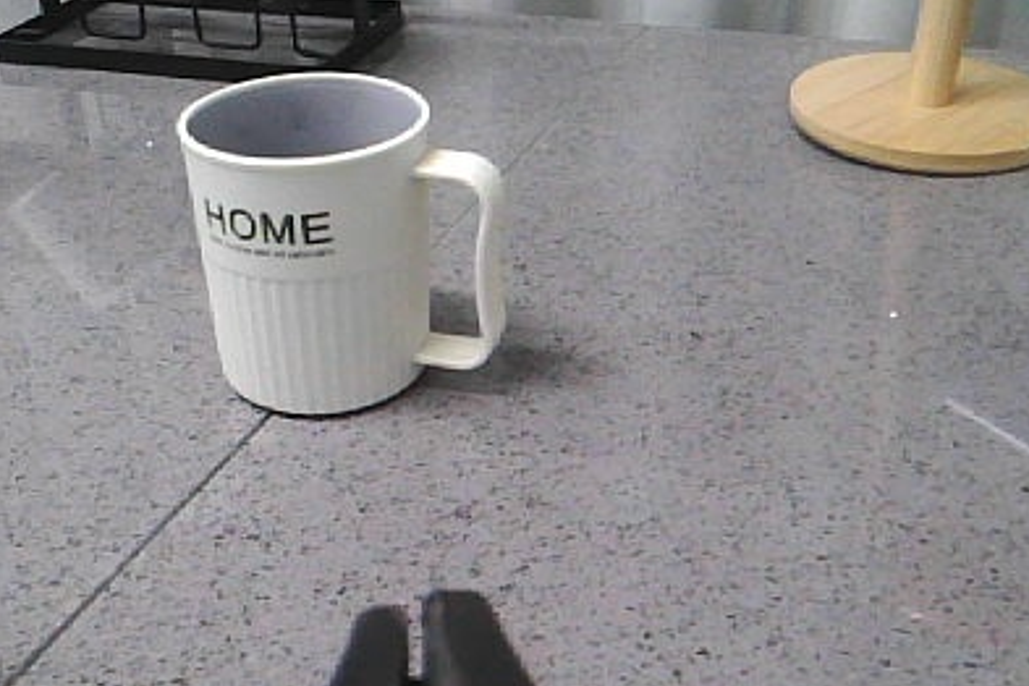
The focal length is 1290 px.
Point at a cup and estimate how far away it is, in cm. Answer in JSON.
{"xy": [312, 166], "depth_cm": 39.2}
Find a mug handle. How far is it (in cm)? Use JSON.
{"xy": [446, 166], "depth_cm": 41.3}
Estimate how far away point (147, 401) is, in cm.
45.5
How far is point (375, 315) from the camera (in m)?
0.425
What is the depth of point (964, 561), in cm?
36.5
